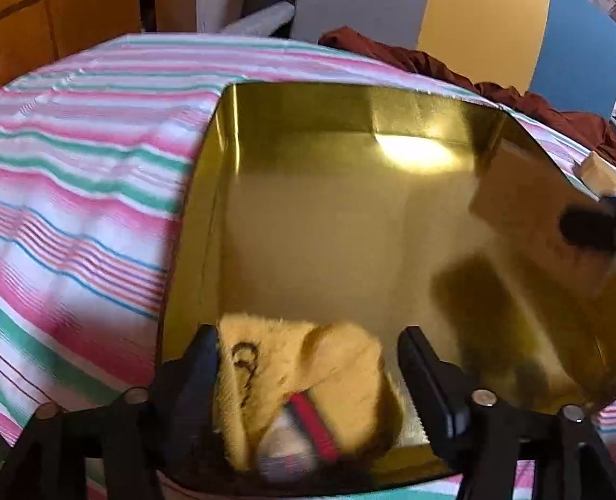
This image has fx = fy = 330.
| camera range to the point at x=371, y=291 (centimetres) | 19.0 |
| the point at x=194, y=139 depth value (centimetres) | 27.2 |
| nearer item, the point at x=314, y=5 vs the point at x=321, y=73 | point at x=321, y=73 |
